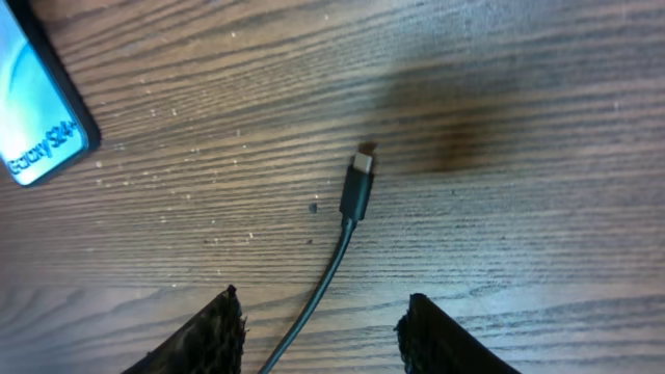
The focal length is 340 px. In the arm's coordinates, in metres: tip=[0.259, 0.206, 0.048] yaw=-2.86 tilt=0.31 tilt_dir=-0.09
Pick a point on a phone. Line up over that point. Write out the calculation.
Phone: at (49, 131)
Going straight down, the gripper lands at: (367, 225)
Gap right in the image ≈ -0.170 m
Gap up in the image ≈ 0.034 m
Image right, in the arm's axes = (cos(yaw), sin(yaw)) = (cos(-2.86), sin(-2.86)) = (-0.961, -0.278)
Image up, in the arm's axes = (-sin(yaw), cos(yaw)) = (0.278, -0.961)
Move = gap right × image right + gap up × image up = -0.170 × (-0.961, -0.278) + 0.034 × (0.278, -0.961) = (0.173, 0.015) m
New position = tip + move = (0.259, 0.206) + (0.173, 0.015) = (0.432, 0.221) m
Distance to move = √(0.173² + 0.015²) = 0.174 m
Lined up before the move (within 0.02 m)? 0.174 ≥ 0.02, so no
